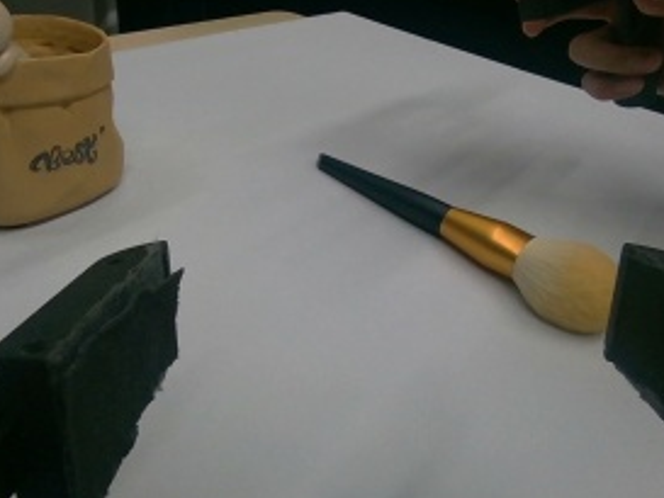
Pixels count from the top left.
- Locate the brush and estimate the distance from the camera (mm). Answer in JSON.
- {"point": [463, 229], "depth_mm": 269}
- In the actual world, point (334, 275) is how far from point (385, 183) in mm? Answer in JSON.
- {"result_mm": 79}
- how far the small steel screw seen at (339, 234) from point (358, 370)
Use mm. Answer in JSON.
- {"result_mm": null}
